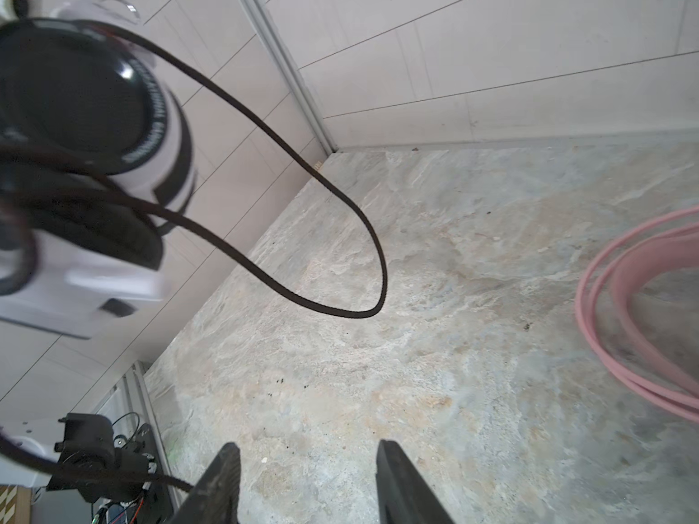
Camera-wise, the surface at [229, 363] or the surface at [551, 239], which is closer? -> surface at [551, 239]
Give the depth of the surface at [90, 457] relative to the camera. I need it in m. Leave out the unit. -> 0.335
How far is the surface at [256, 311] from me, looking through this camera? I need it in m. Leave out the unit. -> 0.575
